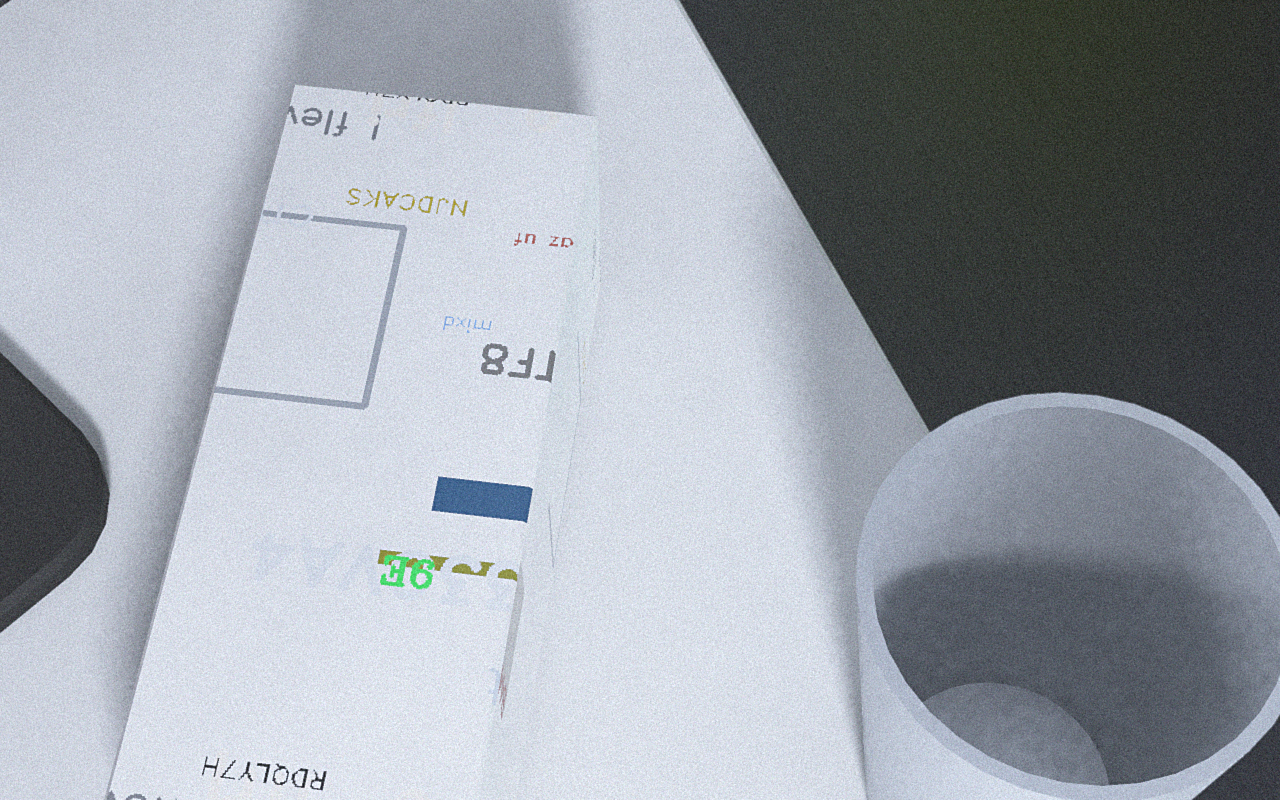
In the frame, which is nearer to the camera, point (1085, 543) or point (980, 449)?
point (980, 449)

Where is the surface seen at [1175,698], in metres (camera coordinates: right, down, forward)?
(0.110, 0.061, 0.444)

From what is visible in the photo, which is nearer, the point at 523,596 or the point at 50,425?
the point at 523,596

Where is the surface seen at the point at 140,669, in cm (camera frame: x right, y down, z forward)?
(-9.8, 5.3, 42.5)

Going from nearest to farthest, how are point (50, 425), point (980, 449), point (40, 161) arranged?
point (980, 449) < point (50, 425) < point (40, 161)

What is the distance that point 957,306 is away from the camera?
4.276 ft

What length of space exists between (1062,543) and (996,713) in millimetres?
62

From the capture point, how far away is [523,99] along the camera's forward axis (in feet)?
1.915

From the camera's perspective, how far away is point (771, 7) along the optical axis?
142.0 cm

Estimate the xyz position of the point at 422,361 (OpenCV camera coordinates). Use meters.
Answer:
(-0.046, -0.008, 0.460)

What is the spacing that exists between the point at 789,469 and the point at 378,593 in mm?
131

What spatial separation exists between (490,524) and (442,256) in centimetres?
6.7

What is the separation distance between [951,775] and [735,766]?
109mm

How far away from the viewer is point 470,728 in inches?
16.47

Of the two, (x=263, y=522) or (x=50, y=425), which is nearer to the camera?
(x=263, y=522)

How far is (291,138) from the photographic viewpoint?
1.606ft

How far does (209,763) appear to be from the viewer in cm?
41.5

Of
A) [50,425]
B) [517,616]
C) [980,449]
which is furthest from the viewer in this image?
[50,425]

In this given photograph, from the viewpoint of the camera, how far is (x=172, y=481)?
0.525 m

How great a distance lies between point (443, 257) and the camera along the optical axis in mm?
473

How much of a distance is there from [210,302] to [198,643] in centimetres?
14.5

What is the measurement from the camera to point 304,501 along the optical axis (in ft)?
1.454

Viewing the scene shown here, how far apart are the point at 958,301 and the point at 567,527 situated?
819 millimetres
